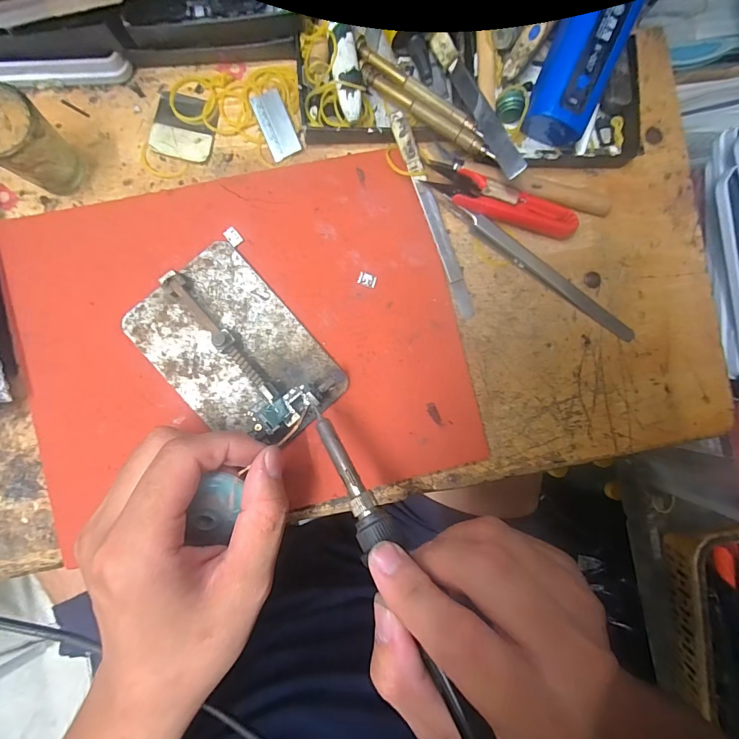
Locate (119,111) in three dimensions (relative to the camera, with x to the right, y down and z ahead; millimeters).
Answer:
(-151, -155, 232)

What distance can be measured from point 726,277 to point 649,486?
243 millimetres

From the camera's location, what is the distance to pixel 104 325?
0.732ft

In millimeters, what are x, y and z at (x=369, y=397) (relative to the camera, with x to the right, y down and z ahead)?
(0, 17, 237)

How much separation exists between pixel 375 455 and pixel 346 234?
0.451ft

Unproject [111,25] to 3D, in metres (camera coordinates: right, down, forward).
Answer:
(-0.137, -0.182, 0.204)

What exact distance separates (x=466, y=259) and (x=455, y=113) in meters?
0.083

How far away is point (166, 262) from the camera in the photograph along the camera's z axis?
230mm

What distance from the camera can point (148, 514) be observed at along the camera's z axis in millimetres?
157

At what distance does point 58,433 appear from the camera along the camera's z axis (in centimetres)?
22.2

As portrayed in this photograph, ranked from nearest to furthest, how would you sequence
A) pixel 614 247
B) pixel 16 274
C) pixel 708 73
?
1. pixel 16 274
2. pixel 614 247
3. pixel 708 73

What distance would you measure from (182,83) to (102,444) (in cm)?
22.2

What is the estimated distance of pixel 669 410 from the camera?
25.8 cm

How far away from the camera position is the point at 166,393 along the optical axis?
22.6 cm

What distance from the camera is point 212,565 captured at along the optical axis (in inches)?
6.94

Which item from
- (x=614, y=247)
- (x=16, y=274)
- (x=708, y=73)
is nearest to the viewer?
(x=16, y=274)

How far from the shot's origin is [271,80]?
0.237 meters

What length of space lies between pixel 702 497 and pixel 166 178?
0.506 metres

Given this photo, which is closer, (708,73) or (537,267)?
(537,267)

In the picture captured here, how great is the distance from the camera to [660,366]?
257 mm

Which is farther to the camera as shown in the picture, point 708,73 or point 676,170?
point 708,73

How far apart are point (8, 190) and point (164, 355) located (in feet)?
0.438
